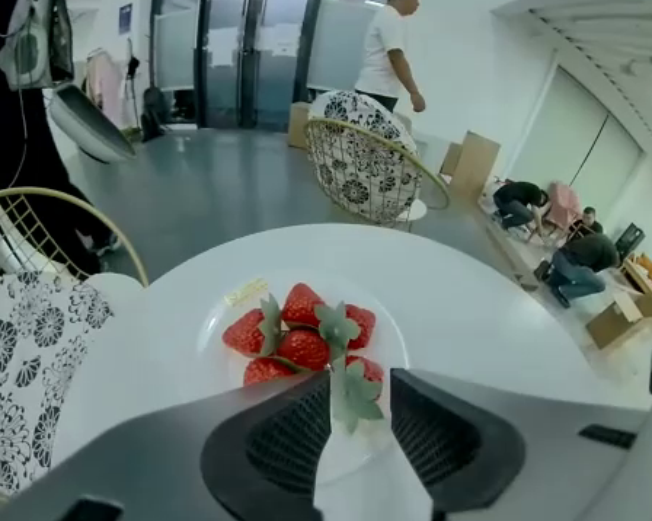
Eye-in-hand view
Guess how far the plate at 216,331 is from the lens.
approx. 0.5 feet
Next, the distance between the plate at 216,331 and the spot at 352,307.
approx. 0.3 feet
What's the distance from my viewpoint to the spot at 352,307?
approx. 0.5 feet
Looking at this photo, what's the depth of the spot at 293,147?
approx. 9.0 feet
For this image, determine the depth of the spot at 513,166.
approx. 8.6 feet
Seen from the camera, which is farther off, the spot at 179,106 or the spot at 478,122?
the spot at 179,106
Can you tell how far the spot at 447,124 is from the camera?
approx. 8.1 feet
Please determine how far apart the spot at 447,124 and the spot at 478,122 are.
approx. 1.5 feet
